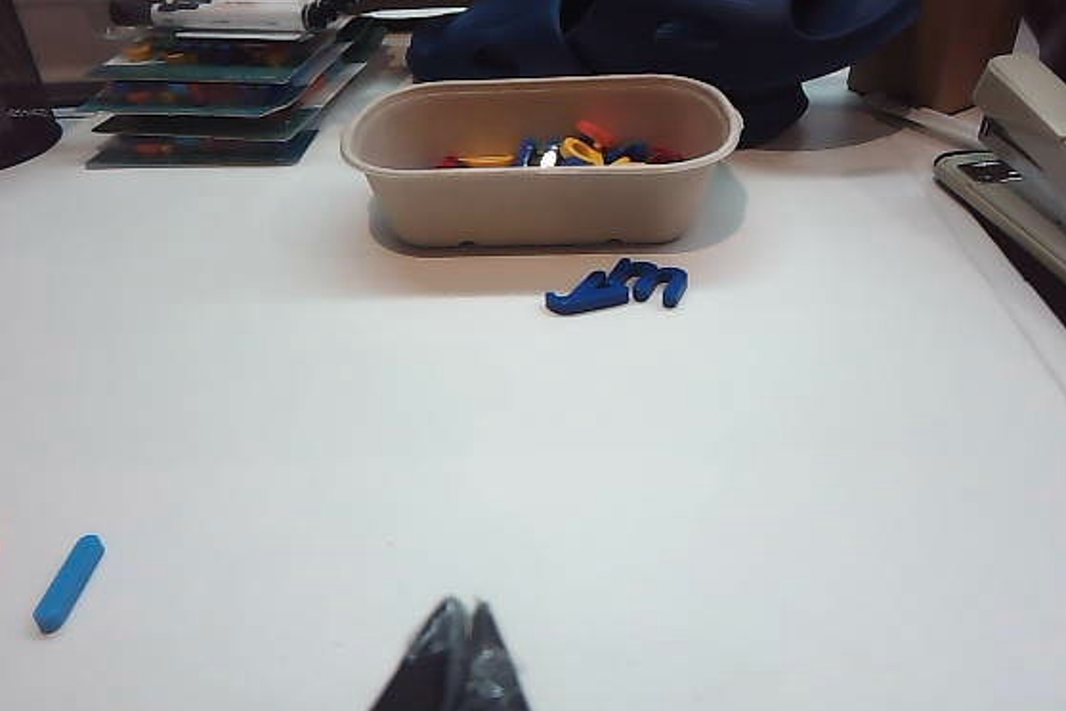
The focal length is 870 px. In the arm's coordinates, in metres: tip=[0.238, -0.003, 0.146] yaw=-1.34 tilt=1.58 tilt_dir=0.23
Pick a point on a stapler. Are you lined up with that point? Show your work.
Stapler: pixel (1059, 182)
Going straight down, the gripper lands: below the image
Error right in the image ≈ 0.221 m
Error up in the image ≈ 0.287 m
Image right, in the arm's axes = (cos(yaw), sin(yaw)) = (cos(-1.34), sin(-1.34)) = (0.229, -0.973)
Image up, in the arm's axes = (-sin(yaw), cos(yaw)) = (0.973, 0.229)
Move = error right * image right + error up * image up = 0.221 * (0.229, -0.973) + 0.287 * (0.973, 0.229) = (0.330, -0.149) m
New position = tip + move = (0.238, -0.003) + (0.330, -0.149) = (0.568, -0.152) m
Length of the move = sqrt(0.330^2 + (-0.149)^2) = 0.362 m
Lined up (within 0.02 m)? 0.362 >= 0.02, so no
